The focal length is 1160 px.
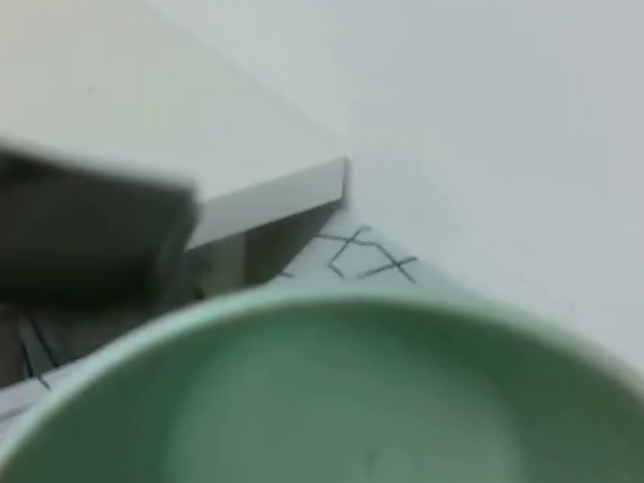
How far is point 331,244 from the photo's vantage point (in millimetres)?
743

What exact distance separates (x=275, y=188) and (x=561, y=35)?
226 mm

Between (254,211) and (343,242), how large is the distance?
0.202ft

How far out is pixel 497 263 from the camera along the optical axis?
2.104 ft

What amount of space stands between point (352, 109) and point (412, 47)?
2.88 inches

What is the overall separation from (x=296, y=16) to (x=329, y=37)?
3.5 cm

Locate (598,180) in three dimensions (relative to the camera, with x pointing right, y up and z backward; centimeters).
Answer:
(12.9, 2.8, -56.4)

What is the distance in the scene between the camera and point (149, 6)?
900mm

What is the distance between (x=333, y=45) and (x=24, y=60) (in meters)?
0.247

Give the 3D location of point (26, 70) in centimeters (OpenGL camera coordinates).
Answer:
(-20.7, 12.1, -81.4)

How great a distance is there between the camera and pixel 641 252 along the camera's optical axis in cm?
55.5

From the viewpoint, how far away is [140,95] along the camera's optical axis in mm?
795

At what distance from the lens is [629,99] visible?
1.754ft

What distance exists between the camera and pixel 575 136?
1.865ft

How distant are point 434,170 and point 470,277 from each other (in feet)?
0.207

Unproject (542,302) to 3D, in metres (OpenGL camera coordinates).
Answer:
(0.114, -0.032, -0.622)

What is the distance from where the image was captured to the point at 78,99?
786 millimetres

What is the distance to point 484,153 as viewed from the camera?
624 mm
